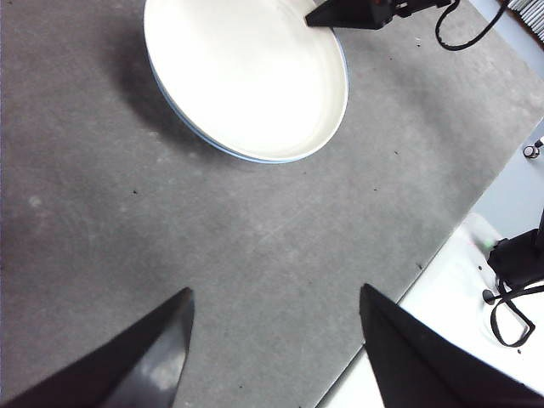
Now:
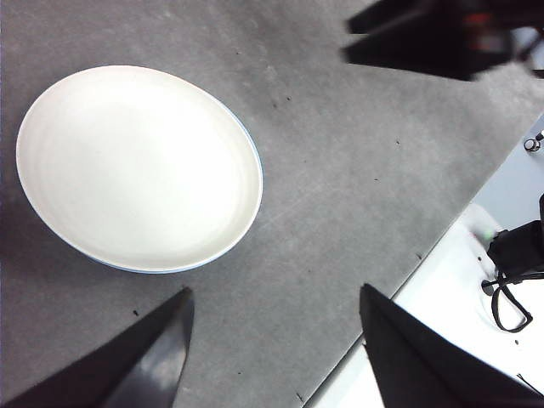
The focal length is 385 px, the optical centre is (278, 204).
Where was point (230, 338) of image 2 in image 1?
[231, 352]
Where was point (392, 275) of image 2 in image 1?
[392, 286]
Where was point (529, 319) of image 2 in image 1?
[532, 327]
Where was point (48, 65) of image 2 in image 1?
[50, 83]
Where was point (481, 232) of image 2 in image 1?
[481, 240]
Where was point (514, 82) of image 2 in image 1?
[511, 92]
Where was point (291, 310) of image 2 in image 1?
[292, 322]
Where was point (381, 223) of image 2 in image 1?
[381, 233]
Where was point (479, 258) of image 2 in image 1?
[480, 267]
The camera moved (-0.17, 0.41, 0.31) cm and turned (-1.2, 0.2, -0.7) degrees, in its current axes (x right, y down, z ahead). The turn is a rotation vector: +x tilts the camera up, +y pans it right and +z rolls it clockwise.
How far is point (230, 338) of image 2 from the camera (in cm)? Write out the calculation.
Match in image 1: (231, 352)
Lens distortion: small
Corrected for the turn = (231, 352) rotated by (1.2, -0.2, 0.7) degrees = (228, 342)
Shift in y = 342 - 338 = 4 px, too small to triangulate
Depth: about 33.9 cm
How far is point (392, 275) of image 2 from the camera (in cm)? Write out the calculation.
Match in image 1: (392, 286)
Lens distortion: small
Corrected for the turn = (392, 286) rotated by (1.2, -0.2, 0.7) degrees = (389, 279)
Shift in y = 279 - 275 = 4 px, too small to triangulate
Depth: about 43.6 cm
